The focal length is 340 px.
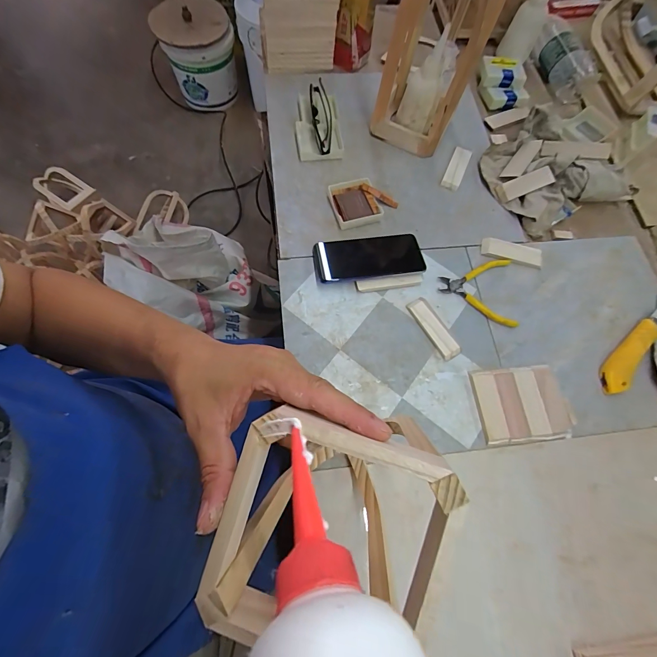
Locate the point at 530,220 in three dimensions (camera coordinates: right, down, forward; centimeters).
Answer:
(33.0, -17.7, 56.1)

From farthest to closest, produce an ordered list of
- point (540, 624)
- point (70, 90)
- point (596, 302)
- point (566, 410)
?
1. point (70, 90)
2. point (596, 302)
3. point (566, 410)
4. point (540, 624)

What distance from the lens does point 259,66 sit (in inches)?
50.09

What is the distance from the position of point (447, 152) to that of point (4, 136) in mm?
1878

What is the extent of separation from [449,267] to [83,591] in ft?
1.748

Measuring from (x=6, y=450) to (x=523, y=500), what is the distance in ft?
1.676

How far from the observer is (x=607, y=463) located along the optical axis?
0.451 m

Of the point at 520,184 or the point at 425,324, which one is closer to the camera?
the point at 425,324

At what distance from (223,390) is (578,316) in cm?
53.7

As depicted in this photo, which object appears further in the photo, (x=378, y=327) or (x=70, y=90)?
(x=70, y=90)

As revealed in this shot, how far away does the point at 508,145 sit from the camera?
0.595 meters

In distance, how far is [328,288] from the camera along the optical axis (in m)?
0.506

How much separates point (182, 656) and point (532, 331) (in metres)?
0.624

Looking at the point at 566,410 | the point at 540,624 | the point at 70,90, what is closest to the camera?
the point at 540,624

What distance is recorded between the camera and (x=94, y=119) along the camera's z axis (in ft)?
4.924

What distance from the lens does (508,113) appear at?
658mm

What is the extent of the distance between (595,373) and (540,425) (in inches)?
4.72

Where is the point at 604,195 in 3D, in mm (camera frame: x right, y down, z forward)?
(459, -222, 575)

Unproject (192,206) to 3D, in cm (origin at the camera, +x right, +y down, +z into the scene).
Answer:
(-53.8, -48.0, 132.5)

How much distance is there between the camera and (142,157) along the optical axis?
56.71 inches

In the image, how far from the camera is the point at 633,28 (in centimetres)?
73.5

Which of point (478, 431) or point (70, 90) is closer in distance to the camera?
point (478, 431)

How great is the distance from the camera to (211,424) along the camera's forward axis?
0.718ft
